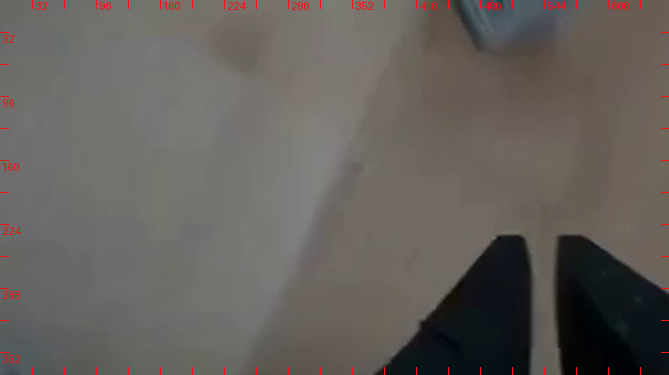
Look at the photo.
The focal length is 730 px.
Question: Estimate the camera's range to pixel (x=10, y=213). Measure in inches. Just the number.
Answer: 10.2

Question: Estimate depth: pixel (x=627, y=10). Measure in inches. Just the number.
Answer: 12.2

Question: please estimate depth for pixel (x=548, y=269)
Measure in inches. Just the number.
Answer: 11.0

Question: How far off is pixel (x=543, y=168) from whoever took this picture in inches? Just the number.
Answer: 11.3

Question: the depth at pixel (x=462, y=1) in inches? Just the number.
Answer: 11.3

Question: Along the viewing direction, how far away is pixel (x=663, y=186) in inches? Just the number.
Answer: 11.6

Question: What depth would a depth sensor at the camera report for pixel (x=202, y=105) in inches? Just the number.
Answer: 10.8

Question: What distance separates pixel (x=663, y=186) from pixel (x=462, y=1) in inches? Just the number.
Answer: 4.6

